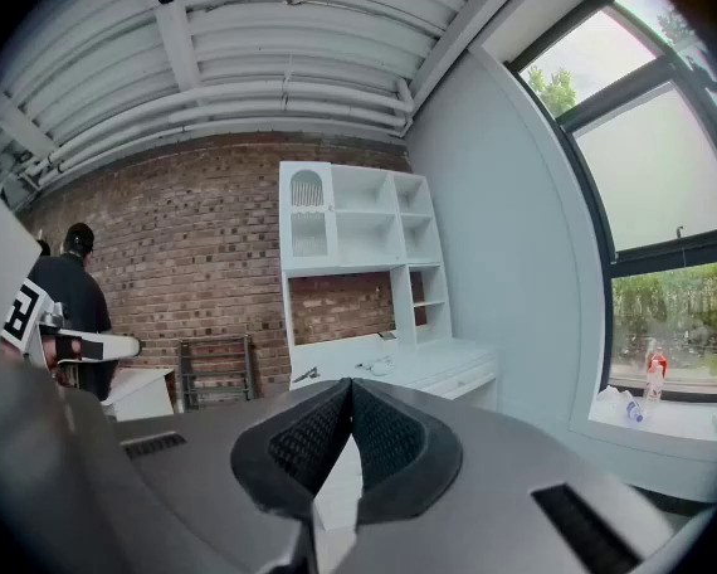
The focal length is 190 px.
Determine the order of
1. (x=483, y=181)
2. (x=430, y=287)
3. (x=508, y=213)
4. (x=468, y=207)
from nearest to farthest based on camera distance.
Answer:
(x=508, y=213) < (x=483, y=181) < (x=468, y=207) < (x=430, y=287)

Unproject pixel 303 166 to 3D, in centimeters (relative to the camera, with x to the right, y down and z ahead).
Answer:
(-32.0, -70.9, 98.7)

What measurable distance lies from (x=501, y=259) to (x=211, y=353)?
1.83m

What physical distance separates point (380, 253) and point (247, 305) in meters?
0.97

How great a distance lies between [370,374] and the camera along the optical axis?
2.510ft

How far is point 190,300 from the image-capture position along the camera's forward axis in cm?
99.2

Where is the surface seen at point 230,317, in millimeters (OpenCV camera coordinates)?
(-817, 198, 1072)

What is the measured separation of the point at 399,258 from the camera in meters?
1.15

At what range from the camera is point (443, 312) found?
3.994 feet

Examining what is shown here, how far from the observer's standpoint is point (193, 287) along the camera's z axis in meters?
1.00

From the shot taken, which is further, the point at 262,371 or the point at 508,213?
the point at 262,371

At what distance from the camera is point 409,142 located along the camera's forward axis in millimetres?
1537

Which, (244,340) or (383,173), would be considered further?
(383,173)

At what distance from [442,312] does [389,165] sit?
1.37 meters

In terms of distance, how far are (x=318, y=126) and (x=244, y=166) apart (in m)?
0.74

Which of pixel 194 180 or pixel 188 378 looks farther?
pixel 194 180

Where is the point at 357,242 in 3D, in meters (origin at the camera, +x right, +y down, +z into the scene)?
(-0.004, -0.313, 1.305)

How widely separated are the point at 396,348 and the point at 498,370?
0.61 meters

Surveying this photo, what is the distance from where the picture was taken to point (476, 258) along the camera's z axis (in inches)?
41.53

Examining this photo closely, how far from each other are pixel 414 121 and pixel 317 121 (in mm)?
906

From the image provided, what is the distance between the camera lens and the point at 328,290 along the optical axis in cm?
128.8

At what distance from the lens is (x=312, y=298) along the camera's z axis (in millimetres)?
1248

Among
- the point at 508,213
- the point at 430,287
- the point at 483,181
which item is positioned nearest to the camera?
the point at 508,213
